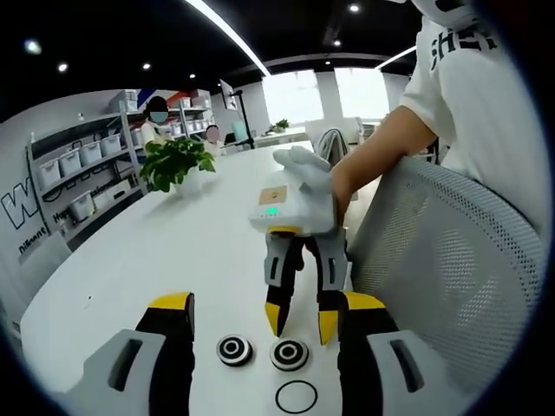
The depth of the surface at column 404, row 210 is 0.20 m.
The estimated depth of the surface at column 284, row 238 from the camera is 0.20 m.
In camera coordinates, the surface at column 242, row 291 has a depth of 0.27 m.
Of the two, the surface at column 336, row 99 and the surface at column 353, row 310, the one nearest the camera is the surface at column 353, row 310.
